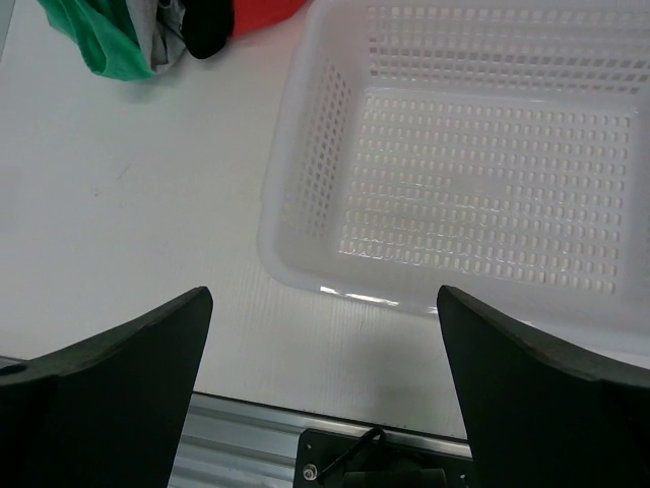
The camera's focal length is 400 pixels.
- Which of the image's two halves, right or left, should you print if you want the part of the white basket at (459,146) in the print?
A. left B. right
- B
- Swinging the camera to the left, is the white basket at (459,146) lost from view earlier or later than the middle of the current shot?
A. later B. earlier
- B
